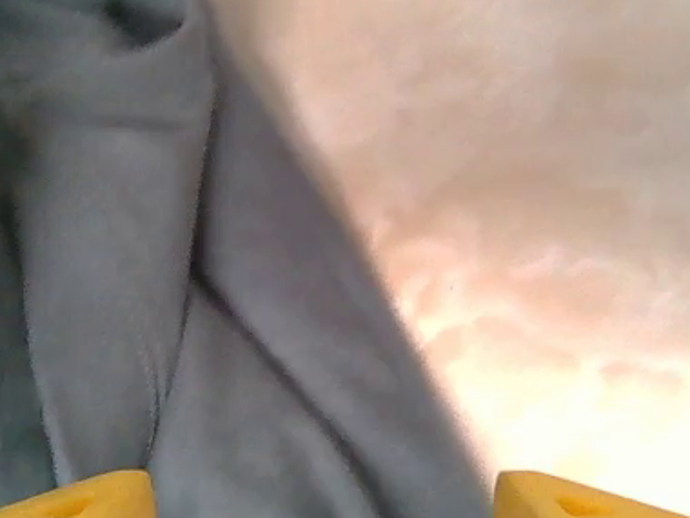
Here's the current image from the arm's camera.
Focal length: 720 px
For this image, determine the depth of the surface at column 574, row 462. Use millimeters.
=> I'd say 172 mm.
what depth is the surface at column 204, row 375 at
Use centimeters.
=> Roughly 17.9 cm.
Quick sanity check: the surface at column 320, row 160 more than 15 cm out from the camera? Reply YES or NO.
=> YES
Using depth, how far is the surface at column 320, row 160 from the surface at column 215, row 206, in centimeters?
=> They're about 3.0 cm apart.
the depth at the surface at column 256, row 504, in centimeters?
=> Approximately 17.2 cm.
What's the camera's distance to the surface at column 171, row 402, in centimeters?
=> 17.7 cm.
